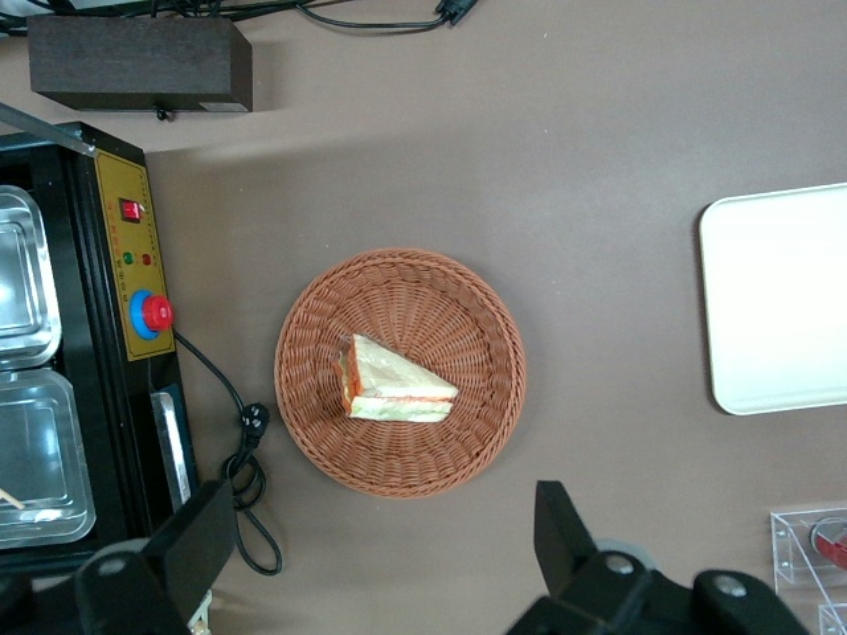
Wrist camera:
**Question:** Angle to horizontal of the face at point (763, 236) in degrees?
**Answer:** 0

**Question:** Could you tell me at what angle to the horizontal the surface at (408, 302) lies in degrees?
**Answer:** 1

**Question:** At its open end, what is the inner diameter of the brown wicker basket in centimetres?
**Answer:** 27.3

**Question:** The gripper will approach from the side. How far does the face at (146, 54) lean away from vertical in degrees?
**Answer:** 87

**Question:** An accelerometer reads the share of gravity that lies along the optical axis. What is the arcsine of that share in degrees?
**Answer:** 85

